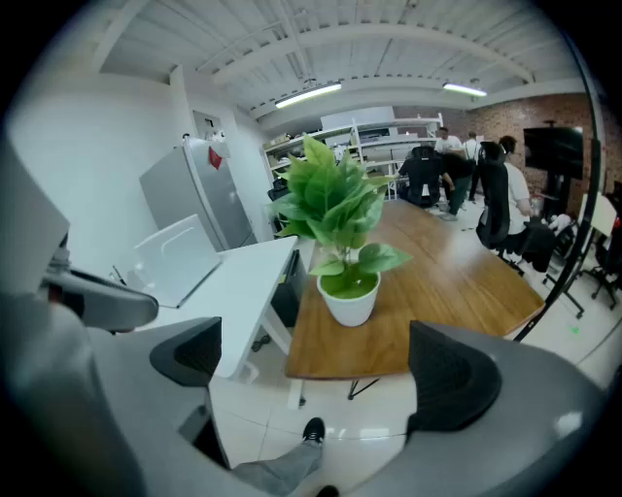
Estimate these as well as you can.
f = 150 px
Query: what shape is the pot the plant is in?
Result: it's round and tapers in towards the bottom, like a little bucket.
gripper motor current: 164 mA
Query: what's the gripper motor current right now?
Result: 164 mA
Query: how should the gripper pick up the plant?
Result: grip it gently around the pot and keep it level, so the leaves don't get crushed.
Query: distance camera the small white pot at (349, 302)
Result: About 208 mm
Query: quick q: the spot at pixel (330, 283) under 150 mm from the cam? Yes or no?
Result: No
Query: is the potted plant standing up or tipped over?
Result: it's standing upright on the wooden table.
